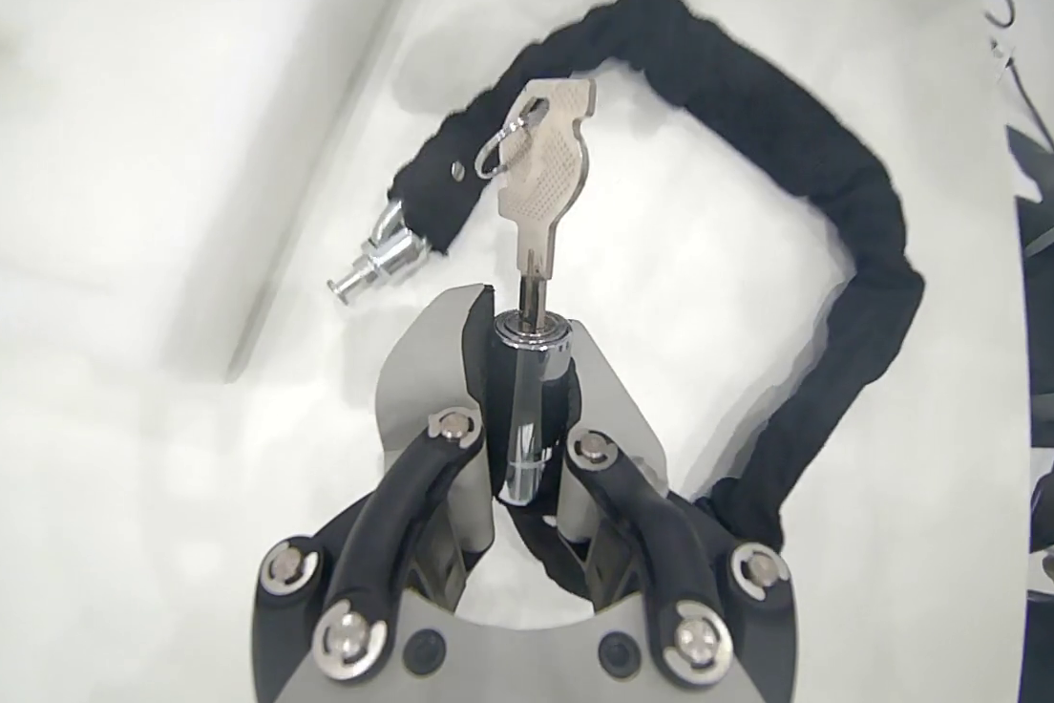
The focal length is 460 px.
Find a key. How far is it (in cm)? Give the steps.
Pixel: (545, 163)
Opposite edges: (528, 330), (551, 79)
Size in pixels = √((551 - 528)² + (330 - 79)²) = 252 px
True size ≈ 5.2 cm
Depth = focal length × true size / size in pixels = 460 × 5.2 / 252 = 9.5 cm
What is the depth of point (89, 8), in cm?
12.9
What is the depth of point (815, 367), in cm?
18.9
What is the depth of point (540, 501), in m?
0.11
